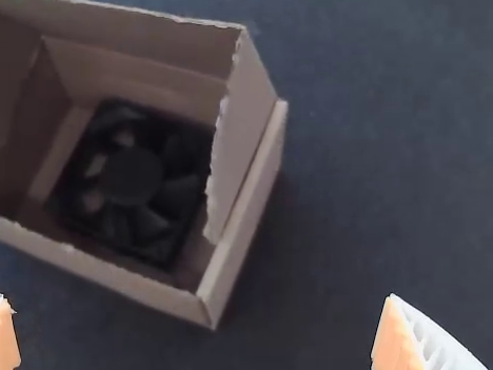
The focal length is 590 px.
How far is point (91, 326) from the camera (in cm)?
38.1
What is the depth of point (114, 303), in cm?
38.5
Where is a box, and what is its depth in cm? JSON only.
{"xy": [25, 63], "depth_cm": 35.4}
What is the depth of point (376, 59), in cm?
43.6
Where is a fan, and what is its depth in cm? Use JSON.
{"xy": [129, 190], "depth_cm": 37.7}
